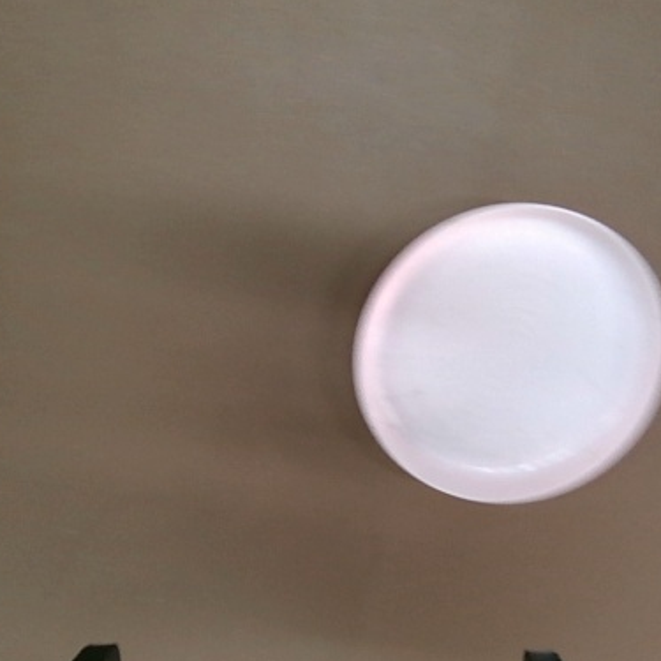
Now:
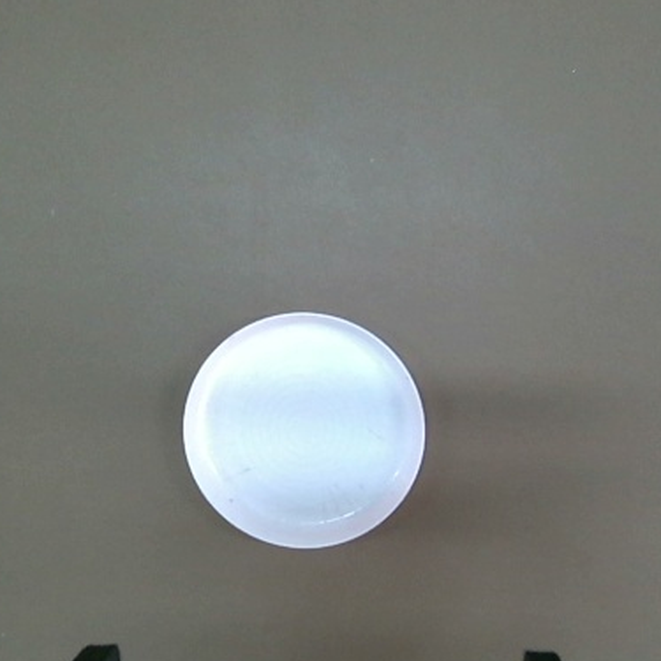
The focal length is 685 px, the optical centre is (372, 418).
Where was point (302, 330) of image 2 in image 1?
[541, 229]
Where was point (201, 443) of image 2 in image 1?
[374, 349]
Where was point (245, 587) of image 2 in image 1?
[379, 526]
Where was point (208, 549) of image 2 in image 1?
[346, 475]
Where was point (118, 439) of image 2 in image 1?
[265, 323]
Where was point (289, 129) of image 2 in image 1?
out of view
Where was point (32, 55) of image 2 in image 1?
out of view
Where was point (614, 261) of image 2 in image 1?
out of view
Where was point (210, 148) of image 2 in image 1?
out of view
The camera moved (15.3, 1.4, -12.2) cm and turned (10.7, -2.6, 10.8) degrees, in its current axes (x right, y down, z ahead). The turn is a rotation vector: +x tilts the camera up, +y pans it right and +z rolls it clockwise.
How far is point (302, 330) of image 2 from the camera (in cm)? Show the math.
Match in image 1: (541, 229)
Lens distortion: small
With the camera's turn undone = (541, 229) rotated by (-10.7, 2.6, -10.8) degrees = (542, 329)
Shift in x = 542 − 302 = 240 px
Pixels from centre = 542 − 372 = 170 px
Depth = (focal length × move right − pixels from centre × move ahead) / shift = (685 × 15.3 − 170 × (-12.2)) / 240 = (10480.5 − (-2074)) / 240 = 12554.5 / 240 = 52.3 cm
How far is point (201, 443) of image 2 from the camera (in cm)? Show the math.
Match in image 1: (374, 349)
Lens distortion: small
With the camera's turn undone = (374, 349) rotated by (-10.7, 2.6, -10.8) degrees = (404, 474)
Shift in x = 404 − 201 = 203 px
Pixels from centre = 404 − 372 = 32 px
Depth = (focal length × move right − pixels from centre × move ahead) / shift = (685 × 15.3 − 32 × (-12.2)) / 203 = (10480.5 − (-390.4)) / 203 = 10870.9 / 203 = 53.6 cm
